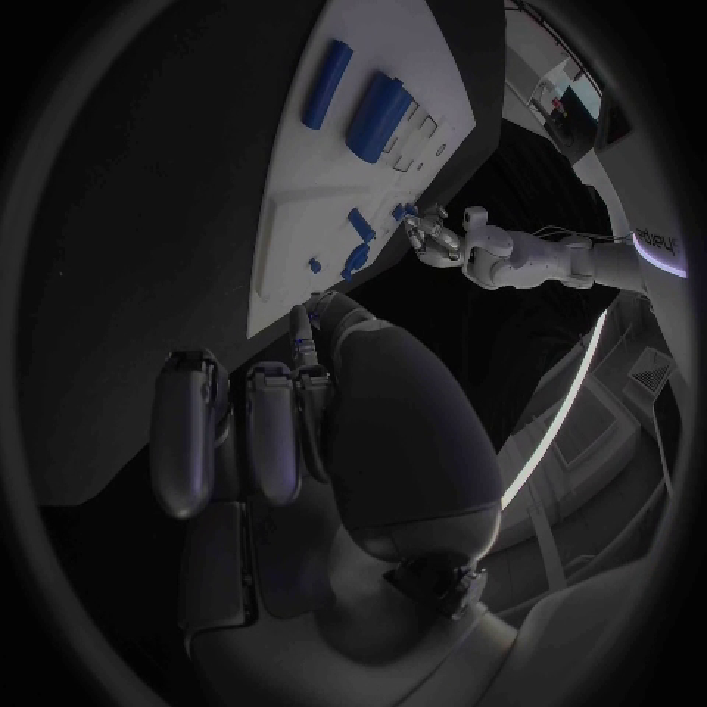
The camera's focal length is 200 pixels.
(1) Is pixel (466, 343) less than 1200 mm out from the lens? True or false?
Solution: true
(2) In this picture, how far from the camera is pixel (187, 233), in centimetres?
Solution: Maybe 9.9 cm.
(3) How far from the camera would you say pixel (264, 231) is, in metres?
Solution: Around 0.149 m.
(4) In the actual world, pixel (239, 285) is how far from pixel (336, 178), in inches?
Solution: Straight line: 5.3 in.
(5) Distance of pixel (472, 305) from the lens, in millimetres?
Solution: The camera is 837 mm from pixel (472, 305).
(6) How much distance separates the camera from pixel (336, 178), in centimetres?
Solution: 17.0 cm.
